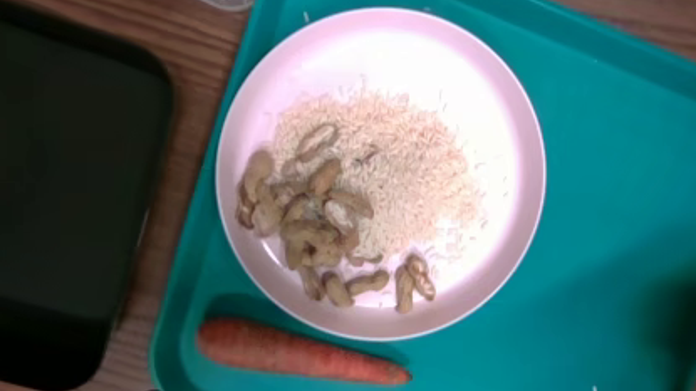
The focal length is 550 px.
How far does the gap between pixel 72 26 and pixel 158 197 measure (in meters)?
0.102

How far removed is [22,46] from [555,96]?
302mm

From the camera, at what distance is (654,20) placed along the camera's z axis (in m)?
0.328

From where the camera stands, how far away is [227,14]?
31.5 cm

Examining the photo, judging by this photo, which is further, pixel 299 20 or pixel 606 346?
pixel 606 346

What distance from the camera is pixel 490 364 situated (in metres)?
0.341

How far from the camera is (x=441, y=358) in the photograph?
0.338 m

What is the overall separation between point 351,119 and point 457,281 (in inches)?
4.57

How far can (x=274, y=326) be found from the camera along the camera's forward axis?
1.079 feet

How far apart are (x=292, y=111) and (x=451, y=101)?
3.63 inches

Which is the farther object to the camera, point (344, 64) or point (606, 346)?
point (606, 346)

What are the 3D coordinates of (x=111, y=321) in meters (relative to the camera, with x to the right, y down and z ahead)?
(-0.136, 0.073, 0.320)

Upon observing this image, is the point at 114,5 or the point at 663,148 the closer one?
the point at 114,5

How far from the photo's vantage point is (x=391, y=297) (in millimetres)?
328

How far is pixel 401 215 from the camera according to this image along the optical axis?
314mm

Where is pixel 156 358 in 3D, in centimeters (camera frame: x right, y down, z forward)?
(-10.9, 9.3, 31.4)

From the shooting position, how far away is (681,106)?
0.331m

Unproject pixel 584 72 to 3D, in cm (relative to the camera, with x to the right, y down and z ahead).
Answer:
(14.4, -7.4, 32.6)

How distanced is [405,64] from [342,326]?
0.156 metres

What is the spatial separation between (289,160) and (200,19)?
0.092 meters

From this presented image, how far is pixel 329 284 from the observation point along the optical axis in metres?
0.316
